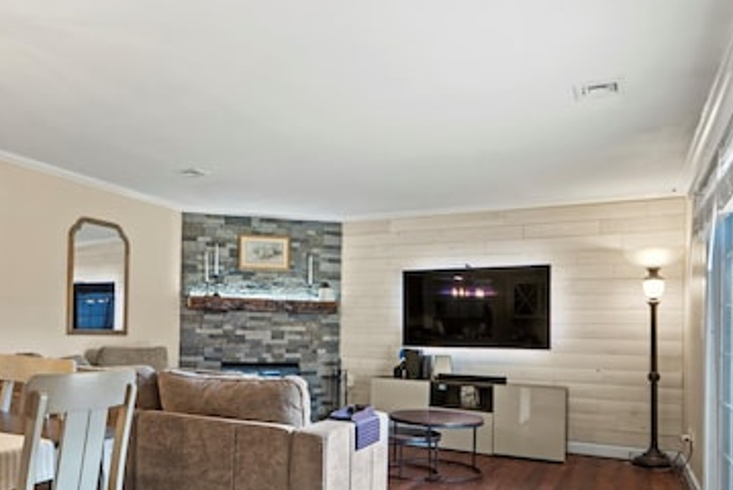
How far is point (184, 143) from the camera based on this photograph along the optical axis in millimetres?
4377

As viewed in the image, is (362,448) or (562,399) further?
(562,399)

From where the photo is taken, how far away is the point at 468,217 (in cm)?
688

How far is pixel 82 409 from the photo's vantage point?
1.73 m

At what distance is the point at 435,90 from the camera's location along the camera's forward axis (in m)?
3.59

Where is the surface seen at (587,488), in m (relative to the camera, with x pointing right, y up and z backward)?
(1.58, -1.81, -4.86)

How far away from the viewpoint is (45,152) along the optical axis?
447cm

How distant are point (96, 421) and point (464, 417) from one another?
374cm

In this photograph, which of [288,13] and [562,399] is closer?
[288,13]

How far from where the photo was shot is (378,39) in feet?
9.71

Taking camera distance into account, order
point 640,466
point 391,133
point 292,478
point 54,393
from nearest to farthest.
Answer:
1. point 54,393
2. point 292,478
3. point 391,133
4. point 640,466

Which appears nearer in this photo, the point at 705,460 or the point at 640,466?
the point at 705,460

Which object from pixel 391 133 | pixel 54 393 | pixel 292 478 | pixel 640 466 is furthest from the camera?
pixel 640 466

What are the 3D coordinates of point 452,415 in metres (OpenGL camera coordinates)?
(0.67, -1.40, -5.26)

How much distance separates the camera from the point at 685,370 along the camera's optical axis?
5.89 meters

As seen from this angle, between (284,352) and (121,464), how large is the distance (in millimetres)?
4891

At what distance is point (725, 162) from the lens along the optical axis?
354 centimetres

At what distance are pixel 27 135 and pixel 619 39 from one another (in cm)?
348

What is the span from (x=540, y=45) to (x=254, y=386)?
1983 mm

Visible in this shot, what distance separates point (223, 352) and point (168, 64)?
3.95m

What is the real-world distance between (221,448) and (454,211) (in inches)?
180

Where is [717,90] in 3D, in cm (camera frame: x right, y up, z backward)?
(170, 74, -367)

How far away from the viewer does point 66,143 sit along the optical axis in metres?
4.29
